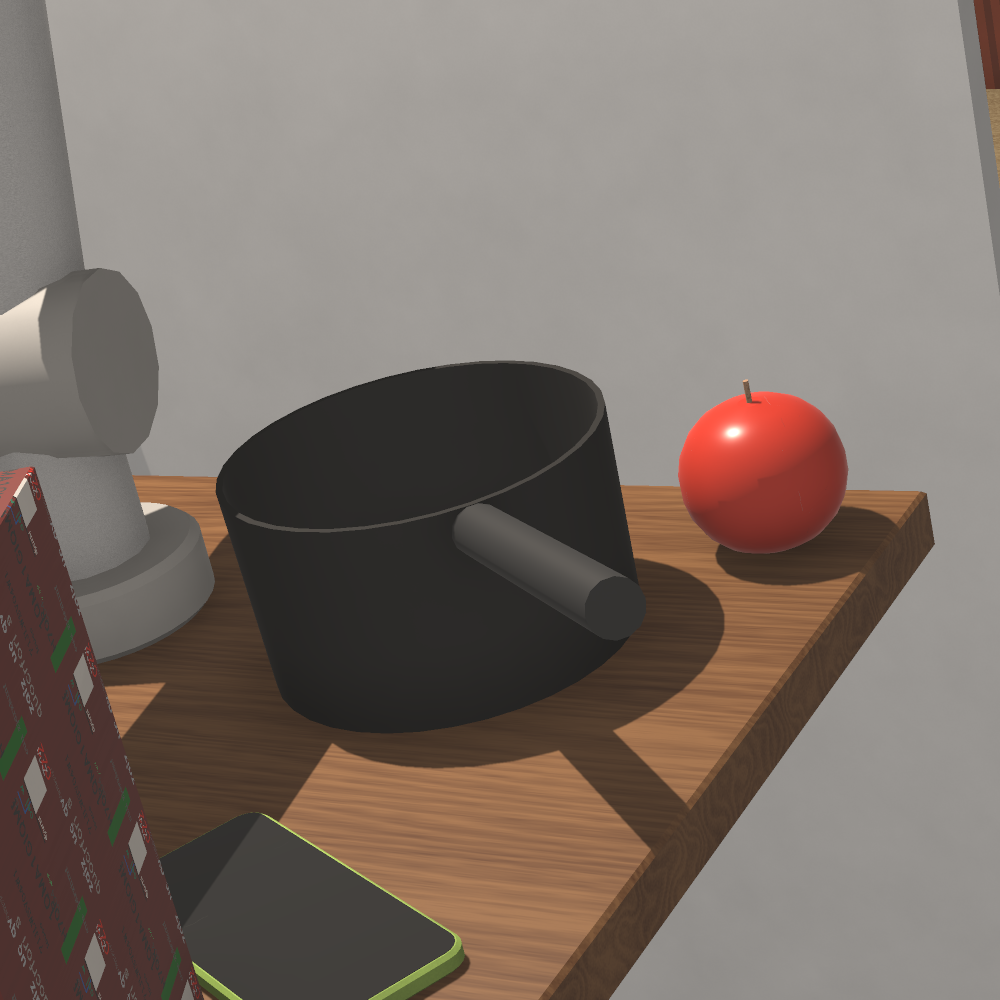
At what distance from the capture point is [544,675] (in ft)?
3.35

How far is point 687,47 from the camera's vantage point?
119.4cm

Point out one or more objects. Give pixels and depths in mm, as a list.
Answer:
- pot [426, 579]: 989 mm

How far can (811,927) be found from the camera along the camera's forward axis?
4.631ft

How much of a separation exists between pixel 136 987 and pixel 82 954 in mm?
49

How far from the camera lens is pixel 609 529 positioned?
1.04 meters

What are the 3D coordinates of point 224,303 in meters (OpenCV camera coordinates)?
(-0.156, -0.112, 1.406)

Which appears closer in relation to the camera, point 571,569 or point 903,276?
point 571,569

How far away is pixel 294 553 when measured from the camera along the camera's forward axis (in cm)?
100.0

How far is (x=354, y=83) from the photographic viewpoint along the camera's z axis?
1295mm

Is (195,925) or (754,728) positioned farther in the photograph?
(754,728)

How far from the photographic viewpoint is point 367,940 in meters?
0.87

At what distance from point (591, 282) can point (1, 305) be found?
1.058 feet

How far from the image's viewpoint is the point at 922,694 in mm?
1302

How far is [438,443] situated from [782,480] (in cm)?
17.2

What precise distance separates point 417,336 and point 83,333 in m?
0.29

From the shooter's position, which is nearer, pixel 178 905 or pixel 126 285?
pixel 178 905

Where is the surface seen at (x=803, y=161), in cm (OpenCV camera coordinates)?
(14.6, -16.3, 119.3)
